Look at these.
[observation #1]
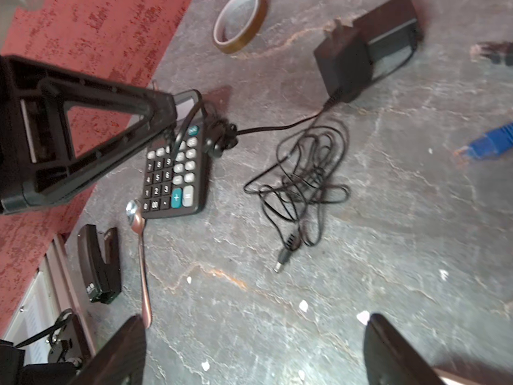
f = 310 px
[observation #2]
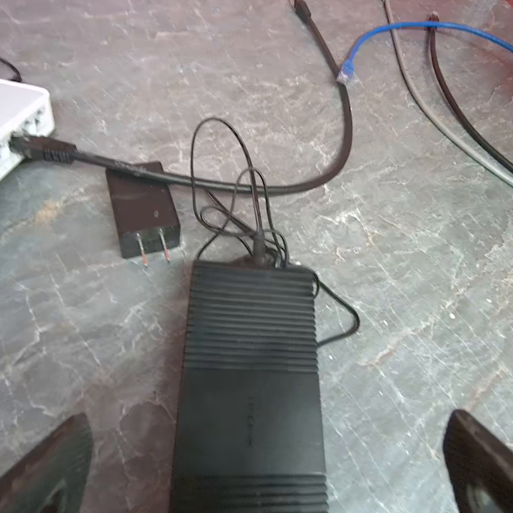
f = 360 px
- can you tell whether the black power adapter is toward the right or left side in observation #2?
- left
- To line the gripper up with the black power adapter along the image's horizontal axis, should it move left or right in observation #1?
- right
